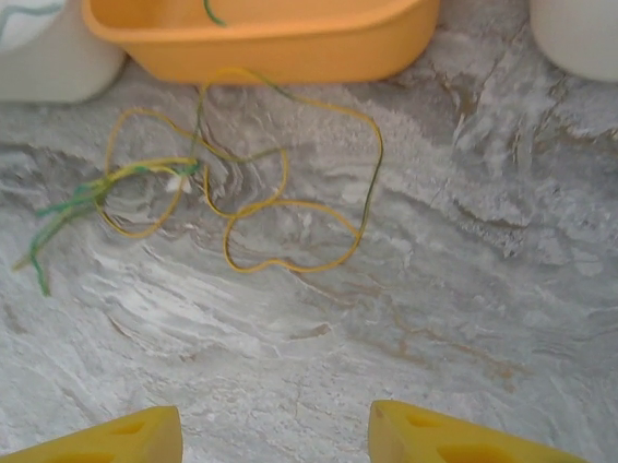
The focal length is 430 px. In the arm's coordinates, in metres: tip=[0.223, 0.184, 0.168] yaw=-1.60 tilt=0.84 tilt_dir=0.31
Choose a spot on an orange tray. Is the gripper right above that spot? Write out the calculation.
Orange tray: pixel (292, 40)
Going straight down, the gripper lands at: (372, 416)
Error right in the image ≈ -0.016 m
Error up in the image ≈ 0.198 m
Image right, in the arm's axes = (cos(yaw), sin(yaw)) = (cos(-1.60), sin(-1.60)) = (-0.029, -1.000)
Image up, in the arm's axes = (-sin(yaw), cos(yaw)) = (1.000, -0.029)
Move = error right × image right + error up × image up = -0.016 × (-0.029, -1.000) + 0.198 × (1.000, -0.029) = (0.198, 0.010) m
New position = tip + move = (0.223, 0.184) + (0.198, 0.010) = (0.421, 0.194) m
Length of the move = √(0.198² + 0.010²) = 0.198 m
Lined up (within 0.02 m)? 0.198 ≥ 0.02, so no
